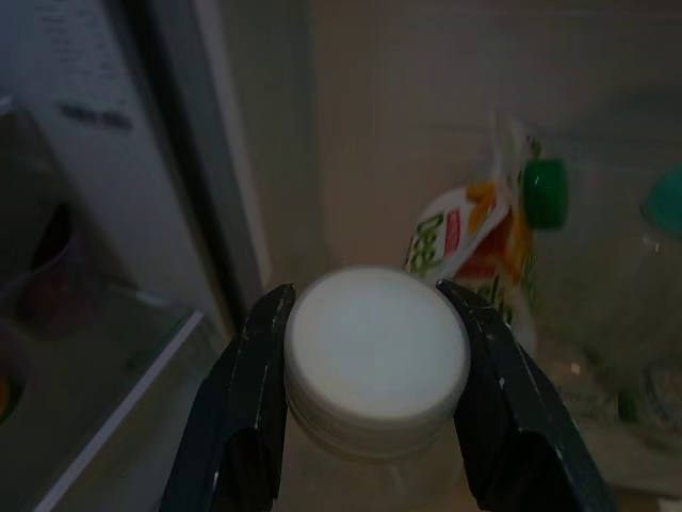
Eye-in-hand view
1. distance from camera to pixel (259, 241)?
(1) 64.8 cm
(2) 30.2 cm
(2)
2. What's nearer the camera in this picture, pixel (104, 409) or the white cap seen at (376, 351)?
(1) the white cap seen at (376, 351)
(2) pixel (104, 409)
(1)
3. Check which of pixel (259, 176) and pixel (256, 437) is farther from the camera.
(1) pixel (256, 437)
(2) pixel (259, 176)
(2)
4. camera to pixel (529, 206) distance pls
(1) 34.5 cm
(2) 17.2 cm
(2)
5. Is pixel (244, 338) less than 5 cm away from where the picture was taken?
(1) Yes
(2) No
(2)
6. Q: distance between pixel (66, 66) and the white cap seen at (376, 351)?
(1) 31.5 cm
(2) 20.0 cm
(1)
